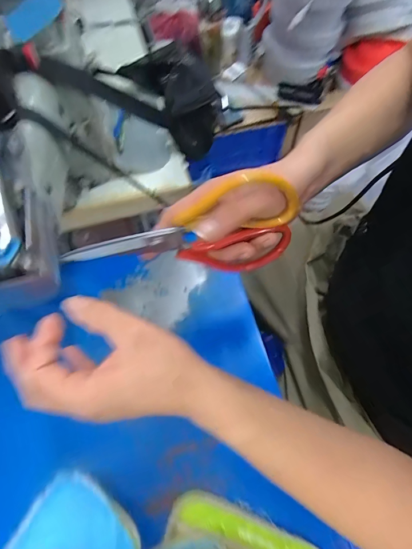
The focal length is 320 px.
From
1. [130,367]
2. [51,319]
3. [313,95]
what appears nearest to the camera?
[130,367]

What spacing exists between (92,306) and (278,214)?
6.84 inches

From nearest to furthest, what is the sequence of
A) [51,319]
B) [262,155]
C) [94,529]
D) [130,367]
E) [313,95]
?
1. [130,367]
2. [51,319]
3. [94,529]
4. [313,95]
5. [262,155]

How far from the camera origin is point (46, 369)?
23.3 centimetres

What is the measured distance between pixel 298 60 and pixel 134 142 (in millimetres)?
719

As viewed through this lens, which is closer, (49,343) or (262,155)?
(49,343)

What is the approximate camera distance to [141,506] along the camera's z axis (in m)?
0.38

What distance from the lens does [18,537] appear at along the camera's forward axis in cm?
36.2

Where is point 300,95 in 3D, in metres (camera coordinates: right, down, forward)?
(0.282, -0.536, 0.968)

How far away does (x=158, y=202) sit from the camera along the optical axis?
1.673 ft

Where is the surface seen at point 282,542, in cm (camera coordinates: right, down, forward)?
(8.5, 29.6, 35.7)

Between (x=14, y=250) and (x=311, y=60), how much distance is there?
103.9cm

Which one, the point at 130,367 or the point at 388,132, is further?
the point at 388,132

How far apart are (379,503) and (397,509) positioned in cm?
1.2

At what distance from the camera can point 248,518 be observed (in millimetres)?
374

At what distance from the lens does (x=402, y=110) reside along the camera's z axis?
0.35 meters

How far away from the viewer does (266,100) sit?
982mm

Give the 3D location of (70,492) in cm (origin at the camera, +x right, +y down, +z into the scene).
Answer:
(-15.7, 25.3, 37.5)

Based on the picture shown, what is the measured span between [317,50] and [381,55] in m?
0.19

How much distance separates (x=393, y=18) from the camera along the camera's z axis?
0.98 m

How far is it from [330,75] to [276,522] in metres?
1.06

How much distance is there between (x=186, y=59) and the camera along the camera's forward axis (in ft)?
1.89

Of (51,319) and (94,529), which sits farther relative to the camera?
(94,529)
